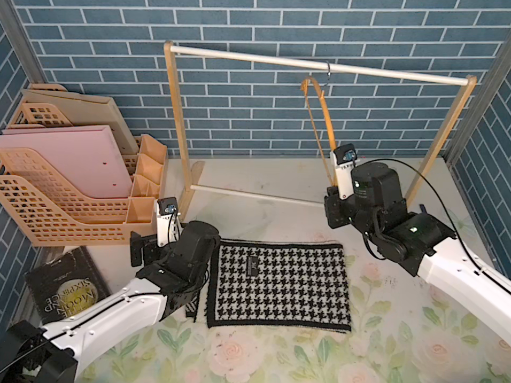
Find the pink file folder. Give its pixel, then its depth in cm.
(86, 161), 92.9 cm
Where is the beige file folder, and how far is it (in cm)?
(84, 110), 96.6 cm
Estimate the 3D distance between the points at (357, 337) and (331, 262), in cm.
18.3
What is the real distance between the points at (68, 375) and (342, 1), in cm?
88.8
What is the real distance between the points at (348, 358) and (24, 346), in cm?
65.1
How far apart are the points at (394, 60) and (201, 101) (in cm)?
52.2
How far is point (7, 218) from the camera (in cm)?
92.6
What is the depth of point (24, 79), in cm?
100.8
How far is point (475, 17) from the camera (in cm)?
93.6
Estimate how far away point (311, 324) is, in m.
0.88
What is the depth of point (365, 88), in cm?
107.6
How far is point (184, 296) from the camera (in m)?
0.63
